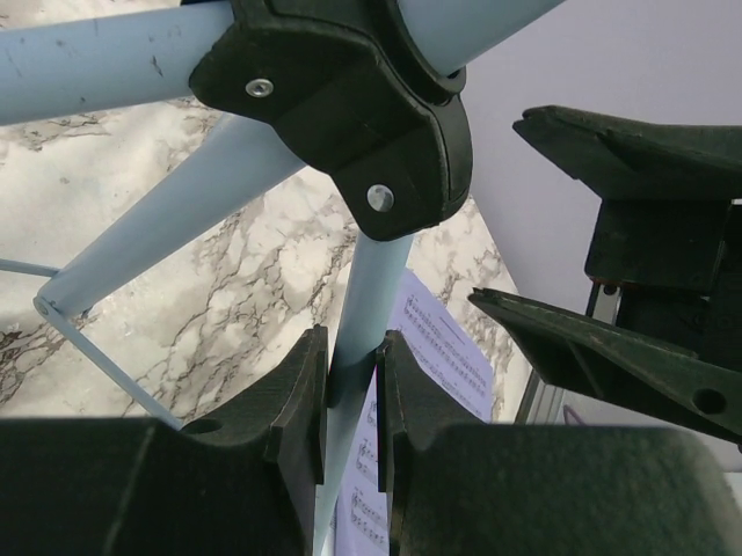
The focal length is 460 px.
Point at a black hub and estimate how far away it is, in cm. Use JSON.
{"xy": [349, 103], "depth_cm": 8.4}
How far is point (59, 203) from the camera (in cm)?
25.6
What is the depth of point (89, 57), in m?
0.081
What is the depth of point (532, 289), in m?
0.757
